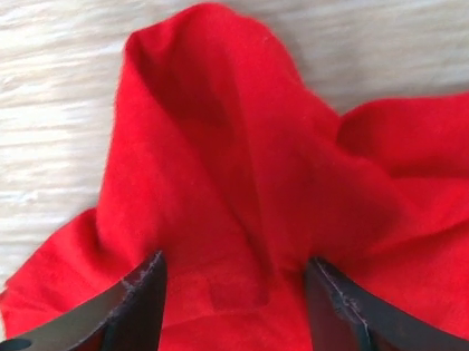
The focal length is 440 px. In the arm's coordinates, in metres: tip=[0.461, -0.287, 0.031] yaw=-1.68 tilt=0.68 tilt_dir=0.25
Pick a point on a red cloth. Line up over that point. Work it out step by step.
Red cloth: at (457, 204)
Where the gripper would land: (243, 260)
Gap right in the picture ≈ 0.067 m
Gap up in the picture ≈ 0.025 m
Picture right, in the arm's axes = (cos(yaw), sin(yaw)) = (cos(-1.68), sin(-1.68)) = (-0.109, -0.994)
Picture up, in the arm's axes = (-sin(yaw), cos(yaw)) = (0.994, -0.109)
Move = gap right * picture right + gap up * picture up = 0.067 * (-0.109, -0.994) + 0.025 * (0.994, -0.109) = (0.018, -0.069) m
Goal = tip + move = (0.461, -0.287) + (0.018, -0.069) = (0.479, -0.356) m
Length of the move = sqrt(0.018^2 + (-0.069)^2) = 0.071 m
Lined up already (within 0.02 m)? 0.071 >= 0.02, so no
